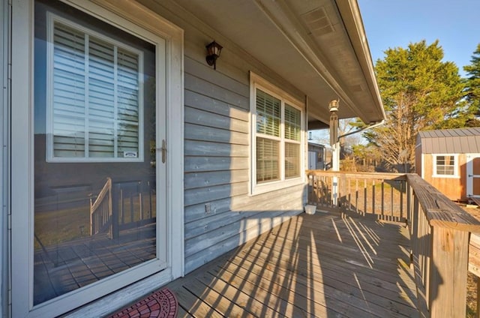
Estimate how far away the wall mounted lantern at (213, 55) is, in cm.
212.6
